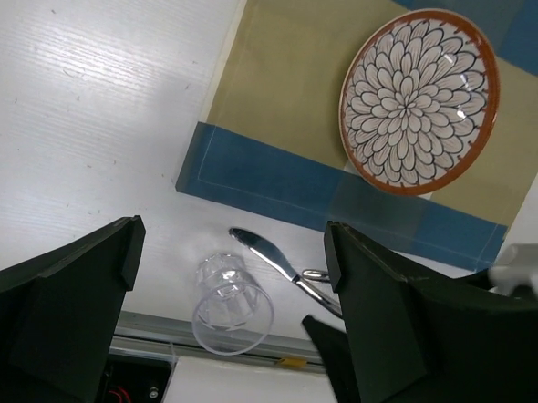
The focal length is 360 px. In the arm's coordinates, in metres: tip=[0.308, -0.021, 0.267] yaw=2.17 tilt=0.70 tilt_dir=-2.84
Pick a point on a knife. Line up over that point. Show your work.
Knife: pixel (257, 243)
Spot straight below the gripper: (186, 153)
Error right in the picture ≈ 0.082 m
Error up in the picture ≈ -0.113 m
Picture right, in the arm's axes = (cos(yaw), sin(yaw)) = (cos(2.17), sin(2.17)) = (-0.564, 0.826)
Picture up, in the arm's axes = (-sin(yaw), cos(yaw)) = (-0.826, -0.564)
Move = error right * picture right + error up * picture up = 0.082 * (-0.564, 0.826) + (-0.113) * (-0.826, -0.564) = (0.047, 0.131) m
Target = tip + move = (0.308, -0.021) + (0.047, 0.131) = (0.355, 0.110) m
Distance to move = sqrt(0.047^2 + 0.131^2) = 0.139 m
Lined up before moving (within 0.02 m)? 0.139 >= 0.02, so no
